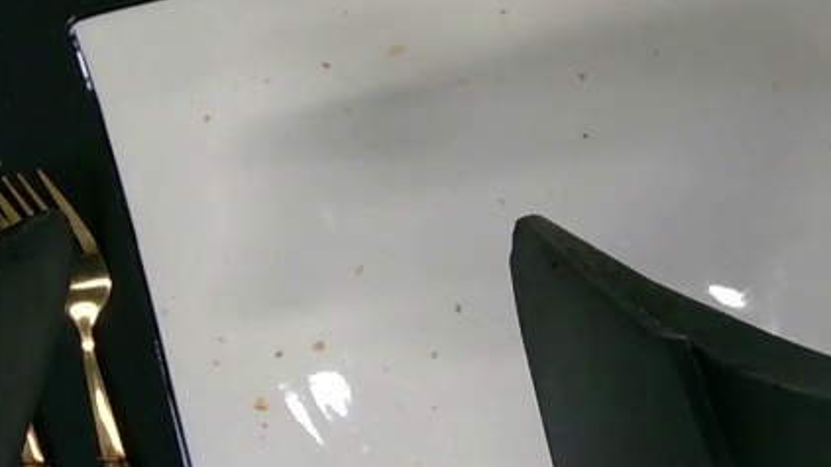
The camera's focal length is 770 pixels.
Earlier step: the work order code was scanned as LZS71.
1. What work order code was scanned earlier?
LZS71
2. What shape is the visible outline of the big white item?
Straight-edged with a squarish corner
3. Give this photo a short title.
Crumbs near the gripper
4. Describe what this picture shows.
Dark gripper fingers reach over a shiny white surface scattered with small crumbs, with gold-coloured cutlery on a dark surface to the left.
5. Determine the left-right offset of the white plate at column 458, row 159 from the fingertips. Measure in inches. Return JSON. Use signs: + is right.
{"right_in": 1.8}
